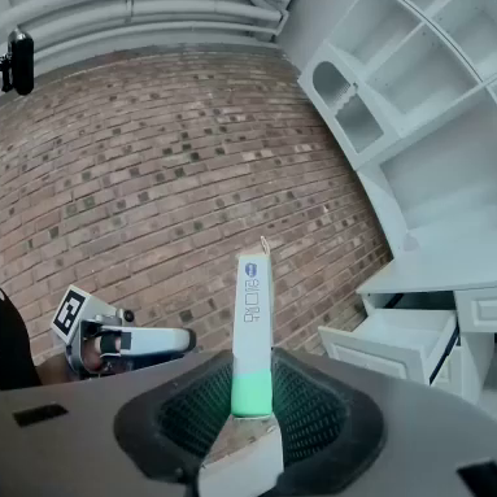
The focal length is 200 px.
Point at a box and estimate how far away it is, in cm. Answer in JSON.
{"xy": [252, 391], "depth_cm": 9.6}
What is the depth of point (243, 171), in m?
0.84
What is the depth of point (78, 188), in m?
0.59
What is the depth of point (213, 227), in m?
0.75
